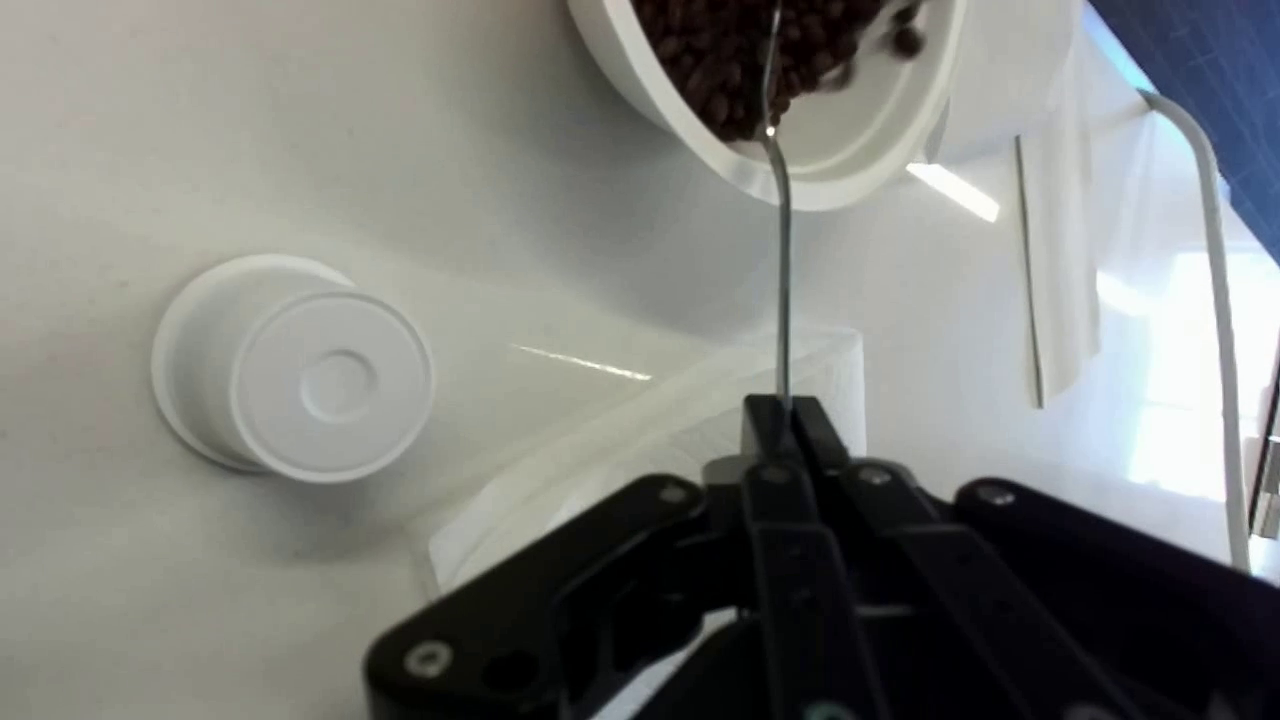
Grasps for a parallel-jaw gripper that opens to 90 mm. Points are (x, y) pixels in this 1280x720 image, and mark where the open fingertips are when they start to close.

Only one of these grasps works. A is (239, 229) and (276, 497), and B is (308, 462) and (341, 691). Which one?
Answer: A

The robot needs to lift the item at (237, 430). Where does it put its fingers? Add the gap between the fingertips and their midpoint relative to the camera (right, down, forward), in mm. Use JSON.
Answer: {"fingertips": [[187, 495], [382, 258]], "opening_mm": 64, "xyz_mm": [-77, 2, 160]}

